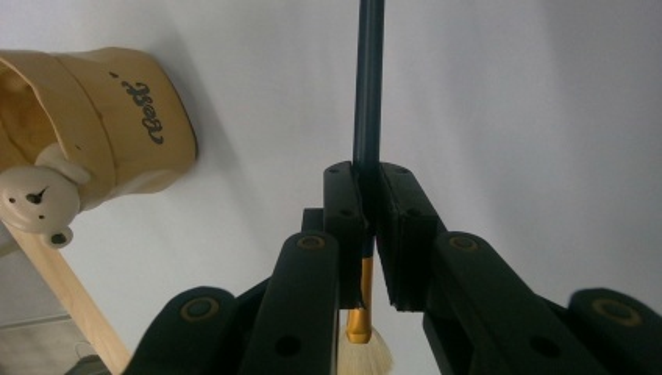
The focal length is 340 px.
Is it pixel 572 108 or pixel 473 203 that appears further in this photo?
pixel 473 203

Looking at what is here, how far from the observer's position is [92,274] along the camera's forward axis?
0.303 m

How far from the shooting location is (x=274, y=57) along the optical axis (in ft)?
0.580

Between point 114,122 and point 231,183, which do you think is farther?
point 231,183

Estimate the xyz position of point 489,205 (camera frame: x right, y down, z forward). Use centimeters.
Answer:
(8.1, 0.9, 17.2)

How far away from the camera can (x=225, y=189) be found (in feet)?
0.722

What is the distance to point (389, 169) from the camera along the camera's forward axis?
98mm

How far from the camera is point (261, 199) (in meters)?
0.214

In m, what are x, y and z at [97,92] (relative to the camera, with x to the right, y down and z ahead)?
(-0.107, -0.043, 0.154)

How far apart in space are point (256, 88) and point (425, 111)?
9.1 centimetres

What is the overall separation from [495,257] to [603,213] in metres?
0.128

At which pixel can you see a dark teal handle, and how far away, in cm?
(369, 86), 9.2 cm

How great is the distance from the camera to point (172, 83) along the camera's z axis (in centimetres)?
19.9

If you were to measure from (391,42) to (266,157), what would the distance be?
9.4cm

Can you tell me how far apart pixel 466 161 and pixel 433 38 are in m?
0.060

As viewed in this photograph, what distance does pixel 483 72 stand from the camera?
0.493 ft

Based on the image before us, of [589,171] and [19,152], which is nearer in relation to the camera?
[589,171]

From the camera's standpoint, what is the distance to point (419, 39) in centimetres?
15.3
